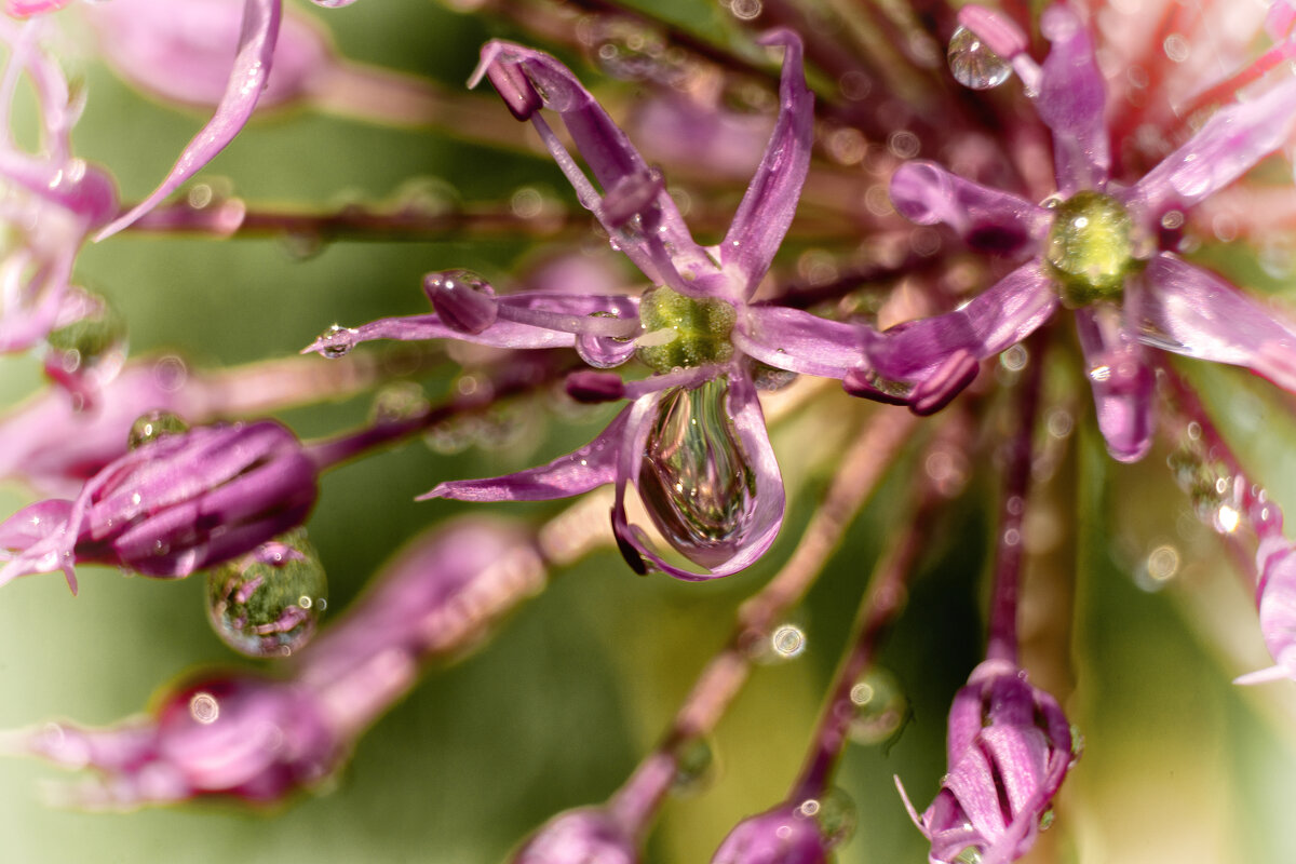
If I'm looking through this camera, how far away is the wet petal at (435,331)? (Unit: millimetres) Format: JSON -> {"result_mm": 49}
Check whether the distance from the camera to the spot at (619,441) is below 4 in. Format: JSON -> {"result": true}
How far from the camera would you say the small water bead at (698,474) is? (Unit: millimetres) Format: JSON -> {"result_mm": 50}
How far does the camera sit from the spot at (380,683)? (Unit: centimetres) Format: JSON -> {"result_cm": 7.2}
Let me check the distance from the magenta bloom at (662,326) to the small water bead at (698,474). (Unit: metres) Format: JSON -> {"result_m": 0.004}
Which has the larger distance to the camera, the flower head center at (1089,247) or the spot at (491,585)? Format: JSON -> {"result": "spot at (491,585)"}
